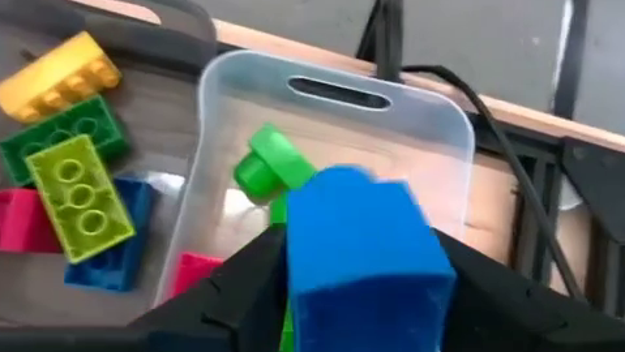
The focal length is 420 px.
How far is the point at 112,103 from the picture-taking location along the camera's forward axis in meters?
0.281

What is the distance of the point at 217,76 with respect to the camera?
0.219 m

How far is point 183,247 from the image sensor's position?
0.780 ft

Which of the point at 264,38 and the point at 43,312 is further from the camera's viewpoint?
the point at 264,38

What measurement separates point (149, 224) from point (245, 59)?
0.123m

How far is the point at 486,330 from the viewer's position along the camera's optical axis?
0.072 metres

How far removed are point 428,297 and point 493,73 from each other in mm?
1351

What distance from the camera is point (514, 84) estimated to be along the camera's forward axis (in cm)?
127.6

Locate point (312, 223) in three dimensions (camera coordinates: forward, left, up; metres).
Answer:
(0.094, 0.000, -0.011)

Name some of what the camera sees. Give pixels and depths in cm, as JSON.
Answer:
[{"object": "blue brick", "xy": [360, 279], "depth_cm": 7.9}, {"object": "bins", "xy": [341, 116], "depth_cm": 27.1}]

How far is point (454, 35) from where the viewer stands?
51.08 inches

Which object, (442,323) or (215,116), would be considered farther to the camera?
(215,116)

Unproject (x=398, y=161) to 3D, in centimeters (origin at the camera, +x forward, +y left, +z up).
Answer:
(28.5, -5.8, 1.0)

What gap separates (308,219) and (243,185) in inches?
6.24

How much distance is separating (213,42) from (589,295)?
0.937 feet

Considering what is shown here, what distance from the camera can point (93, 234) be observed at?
0.215 metres

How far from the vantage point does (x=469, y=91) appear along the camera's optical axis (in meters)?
0.287

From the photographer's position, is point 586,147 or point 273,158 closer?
point 273,158
